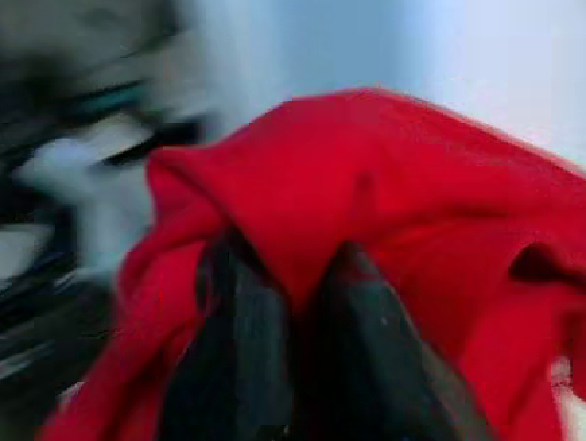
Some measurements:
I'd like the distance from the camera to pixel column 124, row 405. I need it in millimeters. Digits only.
100

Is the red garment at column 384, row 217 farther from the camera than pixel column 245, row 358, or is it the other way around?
red garment at column 384, row 217

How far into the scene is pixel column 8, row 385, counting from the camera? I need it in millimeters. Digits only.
345

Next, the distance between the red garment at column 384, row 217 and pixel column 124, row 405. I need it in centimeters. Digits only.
5.9

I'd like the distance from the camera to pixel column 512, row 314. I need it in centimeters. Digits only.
9.8

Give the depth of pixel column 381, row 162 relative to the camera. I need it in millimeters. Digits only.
95

